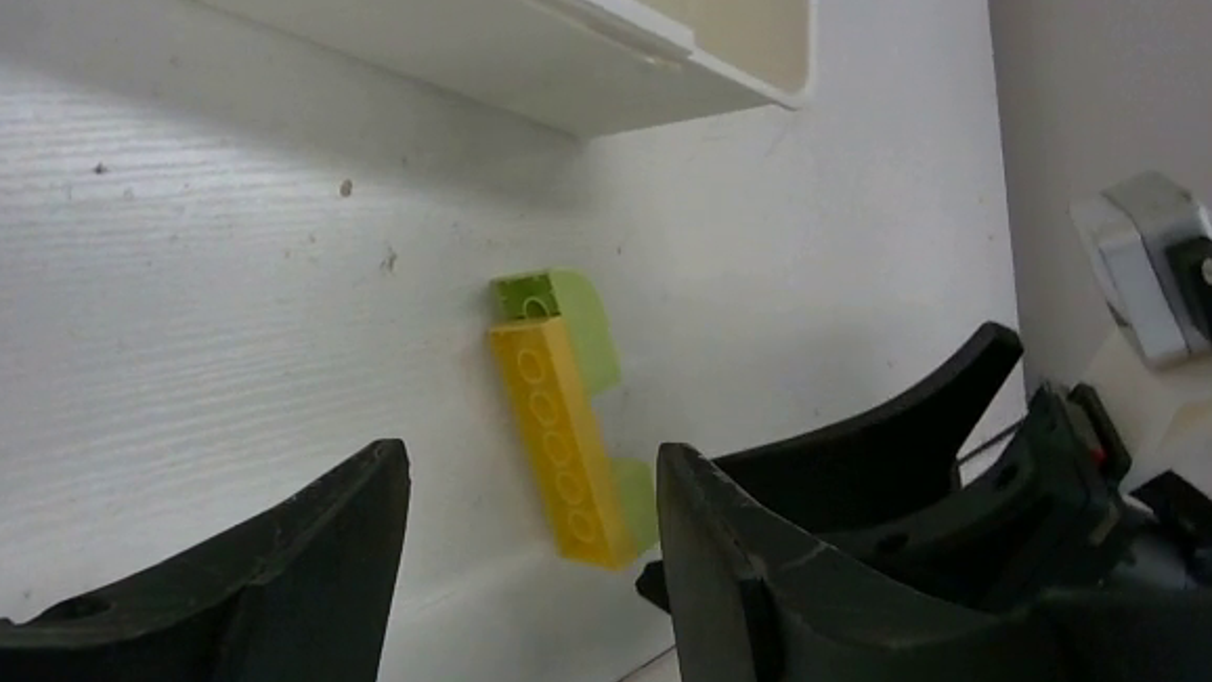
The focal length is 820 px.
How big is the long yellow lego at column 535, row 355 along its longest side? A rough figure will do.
9 cm end to end.
